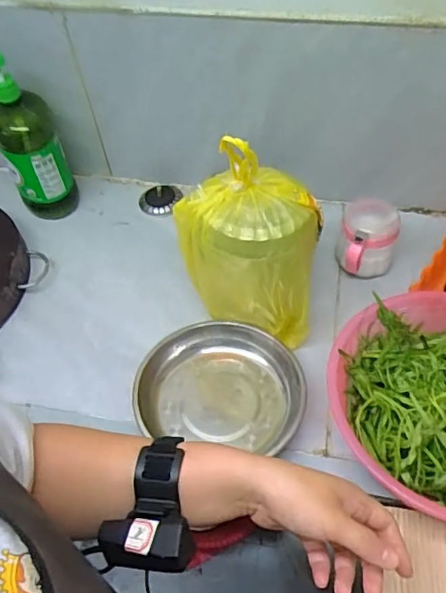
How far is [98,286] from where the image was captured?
859 mm

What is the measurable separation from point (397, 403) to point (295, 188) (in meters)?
0.274

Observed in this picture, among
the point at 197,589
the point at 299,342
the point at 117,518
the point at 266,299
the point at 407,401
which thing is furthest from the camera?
the point at 197,589

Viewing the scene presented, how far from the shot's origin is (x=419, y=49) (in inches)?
26.76

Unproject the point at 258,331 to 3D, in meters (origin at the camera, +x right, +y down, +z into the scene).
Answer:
(0.048, 0.048, 0.725)

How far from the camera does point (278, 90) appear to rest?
0.777m

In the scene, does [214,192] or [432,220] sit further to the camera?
[432,220]

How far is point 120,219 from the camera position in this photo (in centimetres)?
94.3

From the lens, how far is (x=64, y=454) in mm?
440

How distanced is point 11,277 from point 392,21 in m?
0.647

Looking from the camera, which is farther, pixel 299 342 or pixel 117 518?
pixel 299 342

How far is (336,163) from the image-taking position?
2.827 ft

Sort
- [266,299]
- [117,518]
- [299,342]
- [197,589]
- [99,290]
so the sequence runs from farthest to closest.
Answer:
[197,589] > [99,290] > [299,342] > [266,299] > [117,518]

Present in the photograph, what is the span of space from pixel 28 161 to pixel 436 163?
64.7cm

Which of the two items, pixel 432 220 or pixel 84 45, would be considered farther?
pixel 432 220

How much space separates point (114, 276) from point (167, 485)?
1.647 ft

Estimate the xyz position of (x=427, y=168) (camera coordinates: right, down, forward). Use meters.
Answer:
(0.323, -0.203, 0.835)

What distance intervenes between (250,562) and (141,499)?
105.8cm

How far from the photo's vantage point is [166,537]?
393 millimetres

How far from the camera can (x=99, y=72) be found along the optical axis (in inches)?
32.16

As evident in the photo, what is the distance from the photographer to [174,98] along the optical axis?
2.739 ft

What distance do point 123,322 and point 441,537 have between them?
19.94 inches

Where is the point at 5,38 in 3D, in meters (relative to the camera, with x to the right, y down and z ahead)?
(-0.329, -0.392, 0.798)
